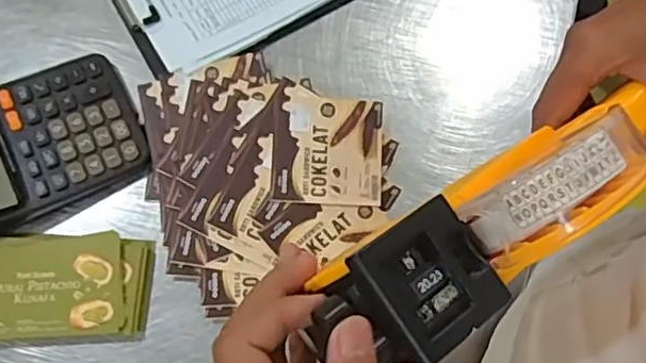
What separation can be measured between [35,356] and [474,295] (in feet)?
1.31

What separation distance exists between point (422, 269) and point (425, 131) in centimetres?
30.8

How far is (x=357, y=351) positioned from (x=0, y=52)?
19.62 inches

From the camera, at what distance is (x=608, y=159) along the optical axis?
0.777 ft

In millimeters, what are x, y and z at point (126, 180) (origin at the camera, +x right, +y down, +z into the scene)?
(-164, 0, 546)

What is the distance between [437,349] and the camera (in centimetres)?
24.3

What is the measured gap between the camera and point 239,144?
530 millimetres

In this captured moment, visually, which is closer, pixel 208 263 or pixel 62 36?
pixel 208 263

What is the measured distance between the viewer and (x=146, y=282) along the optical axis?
0.52 metres

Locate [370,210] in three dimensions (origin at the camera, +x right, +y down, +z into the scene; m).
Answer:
(0.040, 0.024, 0.526)

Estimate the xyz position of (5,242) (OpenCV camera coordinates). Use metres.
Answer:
(-0.254, 0.049, 0.524)

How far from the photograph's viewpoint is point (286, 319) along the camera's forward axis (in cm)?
24.7

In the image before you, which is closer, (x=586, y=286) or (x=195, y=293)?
(x=586, y=286)

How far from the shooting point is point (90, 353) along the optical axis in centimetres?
51.2

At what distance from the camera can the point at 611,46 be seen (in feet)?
1.03

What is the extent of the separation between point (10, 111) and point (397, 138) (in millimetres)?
322

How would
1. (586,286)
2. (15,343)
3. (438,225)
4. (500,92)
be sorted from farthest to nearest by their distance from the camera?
(500,92)
(15,343)
(586,286)
(438,225)

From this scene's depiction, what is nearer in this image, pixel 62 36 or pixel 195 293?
pixel 195 293

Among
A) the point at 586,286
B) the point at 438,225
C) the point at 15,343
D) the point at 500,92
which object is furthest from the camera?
the point at 500,92

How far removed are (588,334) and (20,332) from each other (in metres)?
0.42

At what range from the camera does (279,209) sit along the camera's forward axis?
52.2 centimetres

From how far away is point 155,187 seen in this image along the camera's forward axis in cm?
54.1

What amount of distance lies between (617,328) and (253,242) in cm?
29.0
